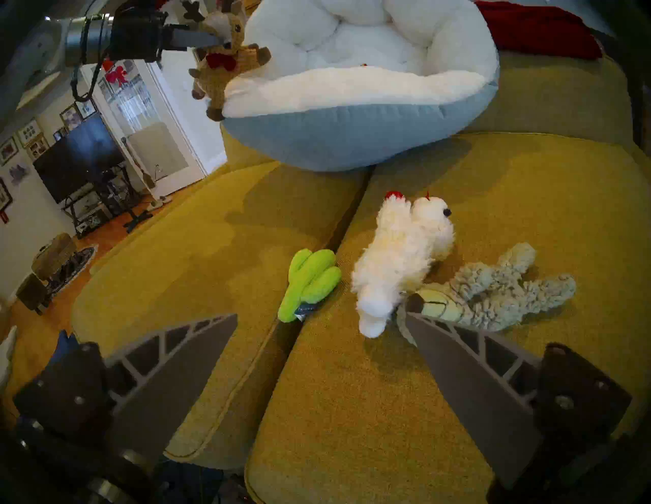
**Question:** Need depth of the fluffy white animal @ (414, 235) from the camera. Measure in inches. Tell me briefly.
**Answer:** Roughly 8.9 in.

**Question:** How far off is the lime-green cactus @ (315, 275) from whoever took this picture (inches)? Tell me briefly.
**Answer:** Around 11.9 in.

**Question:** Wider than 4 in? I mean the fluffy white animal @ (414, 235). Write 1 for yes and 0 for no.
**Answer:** 0

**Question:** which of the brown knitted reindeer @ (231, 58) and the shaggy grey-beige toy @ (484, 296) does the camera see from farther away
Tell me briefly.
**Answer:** The more distant is the brown knitted reindeer.

